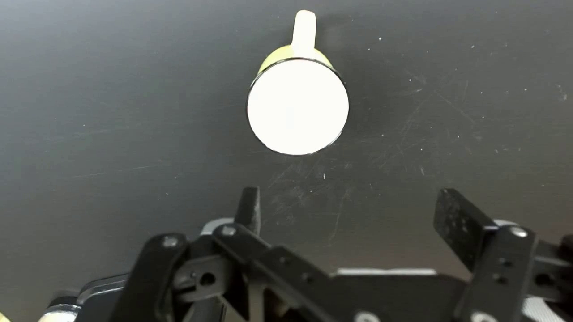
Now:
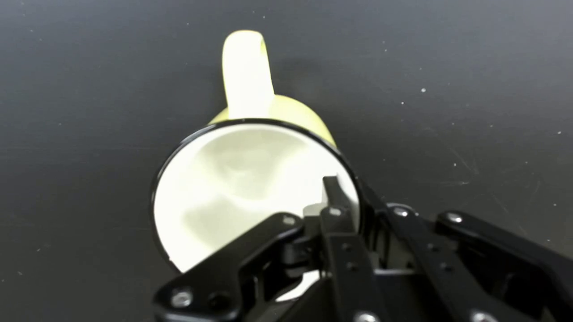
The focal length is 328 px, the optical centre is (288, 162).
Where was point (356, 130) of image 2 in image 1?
[343, 69]
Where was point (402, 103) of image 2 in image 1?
[367, 47]
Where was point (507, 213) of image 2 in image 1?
[450, 103]
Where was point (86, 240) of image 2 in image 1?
[199, 165]
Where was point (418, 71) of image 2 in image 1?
[373, 26]
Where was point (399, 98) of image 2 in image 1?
[365, 45]
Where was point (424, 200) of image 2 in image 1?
[394, 105]
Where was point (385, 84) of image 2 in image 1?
[354, 38]
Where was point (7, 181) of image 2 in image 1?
[153, 138]
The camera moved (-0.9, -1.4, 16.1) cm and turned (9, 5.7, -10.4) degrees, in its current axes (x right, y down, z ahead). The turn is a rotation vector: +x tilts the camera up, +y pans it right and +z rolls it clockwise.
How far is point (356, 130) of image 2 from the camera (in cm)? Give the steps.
In image 1: (343, 69)
Lens distortion: small
Without the rotation = (343, 69) rotated by (-9, -5.7, 10.4) degrees = (320, 131)
Disparity in x = 320 - 356 = -36 px
Pixels from centre = 320 - 288 = 32 px
Depth = (focal length * move right - pixels from centre * move ahead) / disparity = (328 * (-0.9) - 32 * 16.1) / (-36) = (-295.2 - 515.2) / (-36) = -810.4 / (-36) = 22.5 cm
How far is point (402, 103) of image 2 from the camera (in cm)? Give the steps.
In image 1: (367, 47)
Lens distortion: small
Without the rotation = (367, 47) rotated by (-9, -5.7, 10.4) degrees = (345, 116)
Disparity in x = 345 - 402 = -57 px
Pixels from centre = 345 - 288 = 57 px
Depth = (focal length * move right - pixels from centre * move ahead) / disparity = (328 * (-0.9) - 57 * 16.1) / (-57) = (-295.2 - 917.7) / (-57) = -1212.9 / (-57) = 21.3 cm
